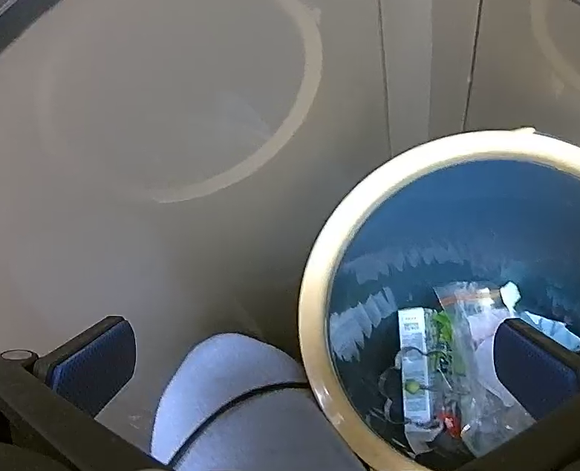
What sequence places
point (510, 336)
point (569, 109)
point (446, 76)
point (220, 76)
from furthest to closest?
point (446, 76) → point (569, 109) → point (220, 76) → point (510, 336)

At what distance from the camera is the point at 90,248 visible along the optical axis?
11.42 inches

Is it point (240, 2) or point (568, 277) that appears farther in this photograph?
point (568, 277)

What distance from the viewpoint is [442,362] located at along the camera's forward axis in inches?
21.64

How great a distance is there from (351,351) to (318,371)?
6.88 inches

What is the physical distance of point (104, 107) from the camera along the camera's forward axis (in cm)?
24.2

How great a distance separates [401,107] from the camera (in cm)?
50.5

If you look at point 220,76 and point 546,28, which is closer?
point 220,76

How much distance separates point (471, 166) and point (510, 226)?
0.330 ft

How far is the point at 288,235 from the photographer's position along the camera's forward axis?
47.7cm

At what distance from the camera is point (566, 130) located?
16.96 inches

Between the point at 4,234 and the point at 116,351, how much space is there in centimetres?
14.0

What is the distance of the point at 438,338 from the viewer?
0.561 m

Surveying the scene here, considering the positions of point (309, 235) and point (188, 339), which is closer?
point (188, 339)

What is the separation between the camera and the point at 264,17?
287mm

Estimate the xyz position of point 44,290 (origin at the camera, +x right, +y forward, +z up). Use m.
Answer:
(-0.133, 0.279, -0.032)

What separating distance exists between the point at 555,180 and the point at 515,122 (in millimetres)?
88

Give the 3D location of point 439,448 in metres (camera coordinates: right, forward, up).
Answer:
(0.147, 0.516, -0.218)

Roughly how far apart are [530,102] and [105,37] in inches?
14.36

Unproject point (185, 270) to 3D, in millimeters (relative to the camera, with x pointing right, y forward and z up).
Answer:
(-73, 380, -24)

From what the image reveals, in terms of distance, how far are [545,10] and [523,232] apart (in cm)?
22.5

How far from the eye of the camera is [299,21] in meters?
0.313

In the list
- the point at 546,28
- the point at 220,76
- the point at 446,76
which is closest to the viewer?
the point at 220,76
